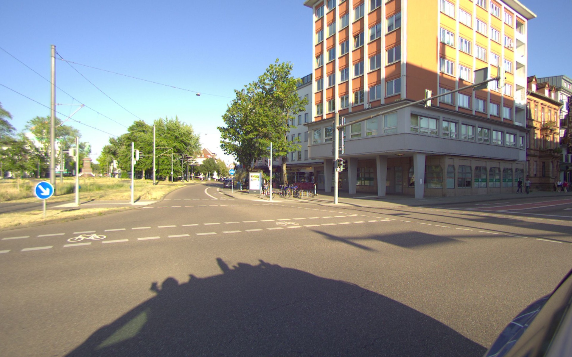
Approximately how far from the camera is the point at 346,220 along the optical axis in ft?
36.0

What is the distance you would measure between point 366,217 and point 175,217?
743 centimetres

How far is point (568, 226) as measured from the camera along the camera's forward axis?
9881 mm

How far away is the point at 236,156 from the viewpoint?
144 ft

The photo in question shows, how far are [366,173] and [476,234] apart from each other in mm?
30772

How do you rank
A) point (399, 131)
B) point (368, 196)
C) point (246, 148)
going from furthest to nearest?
1. point (246, 148)
2. point (368, 196)
3. point (399, 131)

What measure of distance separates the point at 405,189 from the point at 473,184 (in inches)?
266

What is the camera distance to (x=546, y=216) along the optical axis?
13.1 m

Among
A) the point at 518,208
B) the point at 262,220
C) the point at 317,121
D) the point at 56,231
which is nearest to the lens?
the point at 56,231

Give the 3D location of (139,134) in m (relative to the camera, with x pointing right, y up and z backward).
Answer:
(-34.86, 9.60, -72.40)

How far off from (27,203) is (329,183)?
28.6 meters

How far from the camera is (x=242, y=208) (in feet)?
49.7

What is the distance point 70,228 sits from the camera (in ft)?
27.8

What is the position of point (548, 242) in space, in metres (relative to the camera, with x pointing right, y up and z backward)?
(6.50, -1.57, -7.21)

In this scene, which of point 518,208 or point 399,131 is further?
point 399,131

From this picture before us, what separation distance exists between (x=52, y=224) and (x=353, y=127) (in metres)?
26.3

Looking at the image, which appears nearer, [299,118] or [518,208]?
[518,208]

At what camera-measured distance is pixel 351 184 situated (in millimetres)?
33260

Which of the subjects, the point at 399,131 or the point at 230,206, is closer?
the point at 230,206

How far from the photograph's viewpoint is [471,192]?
1224 inches

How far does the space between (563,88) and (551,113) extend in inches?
257

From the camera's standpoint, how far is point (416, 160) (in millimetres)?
26307

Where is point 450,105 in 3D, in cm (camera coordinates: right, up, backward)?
(1653, 662, -2904)
